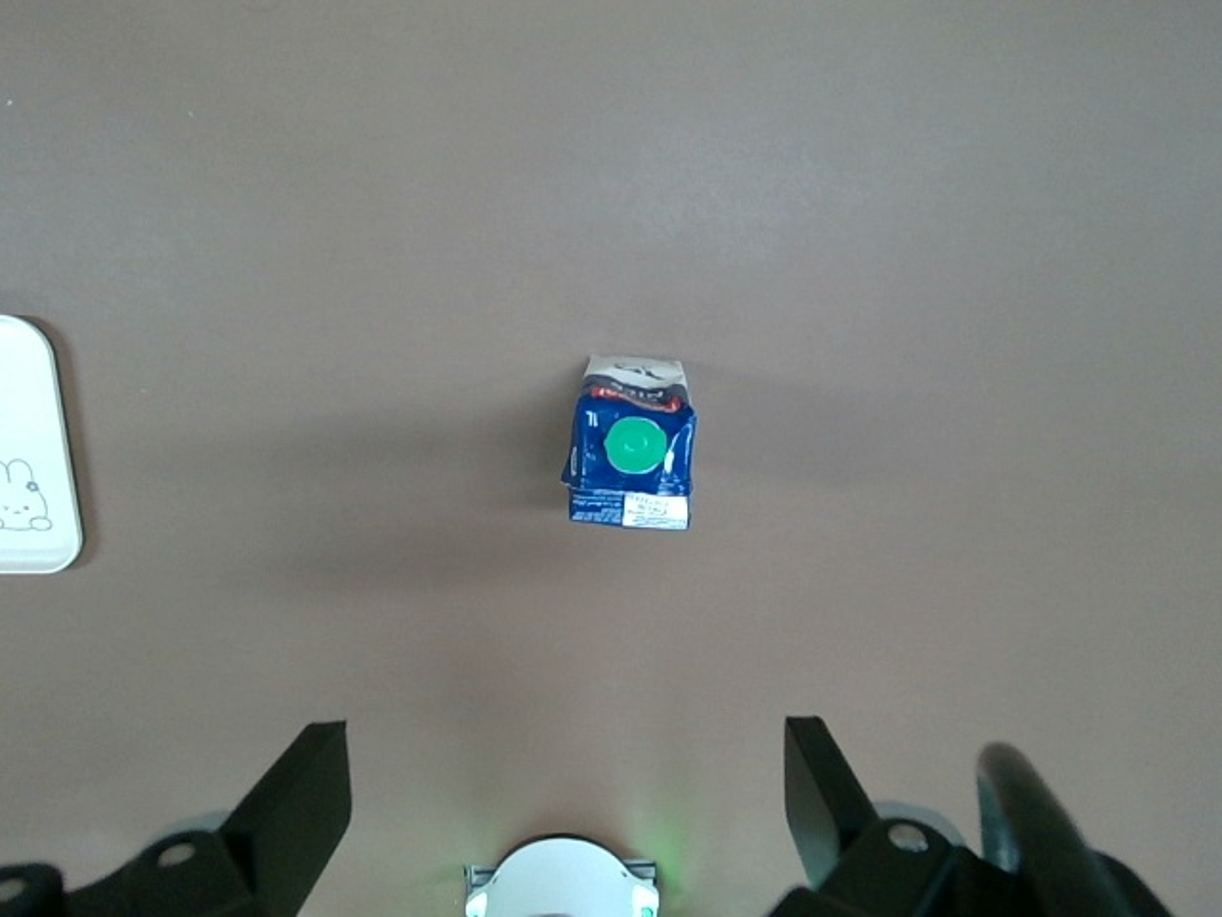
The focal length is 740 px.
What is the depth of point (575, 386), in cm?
61.6
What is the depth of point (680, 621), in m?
0.67
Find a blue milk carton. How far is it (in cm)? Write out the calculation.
Position in the image: (625, 476)
Edges: (570, 437), (692, 446)
Apparent span = sqrt((692 - 570)**2 + (446 - 437)**2) = 122 px
True span ~ 7.1 cm
Distance from the camera = focal length * true span / apparent span = 740 * 7.1 / 122 = 43.1 cm
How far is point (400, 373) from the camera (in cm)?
61.2
